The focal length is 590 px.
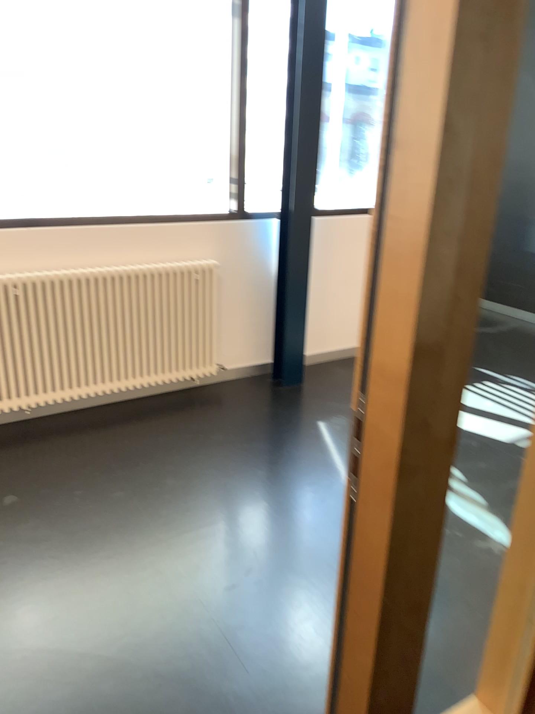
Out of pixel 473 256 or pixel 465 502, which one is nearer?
pixel 473 256

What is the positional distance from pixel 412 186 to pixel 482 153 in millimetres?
102

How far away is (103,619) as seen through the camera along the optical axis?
1.99m

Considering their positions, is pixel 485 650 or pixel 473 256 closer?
pixel 473 256

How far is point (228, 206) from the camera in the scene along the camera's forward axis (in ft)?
11.9

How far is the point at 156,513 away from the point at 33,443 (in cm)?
95

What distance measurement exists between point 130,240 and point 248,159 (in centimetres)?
86

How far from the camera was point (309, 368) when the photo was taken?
4340 millimetres

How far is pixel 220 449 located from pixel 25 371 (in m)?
1.15

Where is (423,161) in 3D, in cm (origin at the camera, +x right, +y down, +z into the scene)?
(22, -26, 83)

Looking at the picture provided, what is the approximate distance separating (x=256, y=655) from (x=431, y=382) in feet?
4.44

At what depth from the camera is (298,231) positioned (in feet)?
11.8

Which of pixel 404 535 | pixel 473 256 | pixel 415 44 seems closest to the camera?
pixel 415 44

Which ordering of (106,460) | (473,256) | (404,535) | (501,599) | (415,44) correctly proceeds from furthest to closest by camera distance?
1. (106,460)
2. (501,599)
3. (404,535)
4. (473,256)
5. (415,44)

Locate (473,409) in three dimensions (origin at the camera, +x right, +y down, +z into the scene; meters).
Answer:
(0.54, 0.16, 1.55)

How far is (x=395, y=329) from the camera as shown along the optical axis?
3.00 ft

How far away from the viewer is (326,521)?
8.41 ft

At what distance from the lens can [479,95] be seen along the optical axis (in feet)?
2.62

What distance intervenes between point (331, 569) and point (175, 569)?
593mm

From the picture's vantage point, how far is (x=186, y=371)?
3777mm

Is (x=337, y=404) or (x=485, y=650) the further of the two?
(x=337, y=404)

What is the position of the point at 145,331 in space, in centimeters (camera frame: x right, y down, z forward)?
(-73, -10, 355)

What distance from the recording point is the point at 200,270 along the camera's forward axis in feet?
11.8
